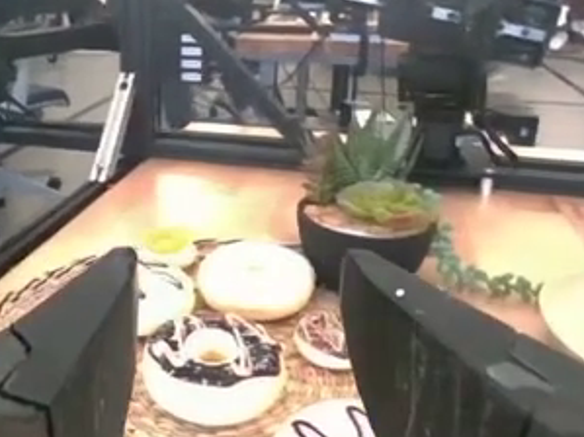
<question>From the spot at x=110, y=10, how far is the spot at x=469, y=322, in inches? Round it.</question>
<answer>30 in</answer>
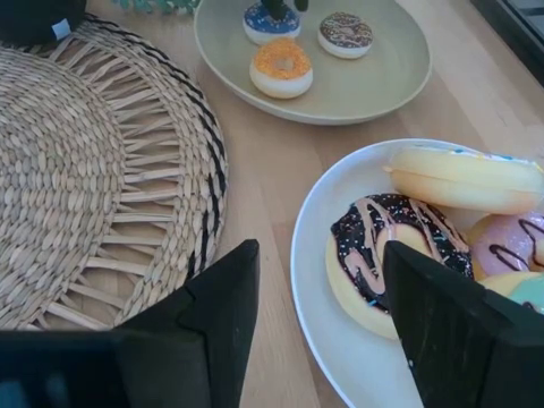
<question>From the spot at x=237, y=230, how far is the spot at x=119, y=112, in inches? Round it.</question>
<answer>5 in</answer>
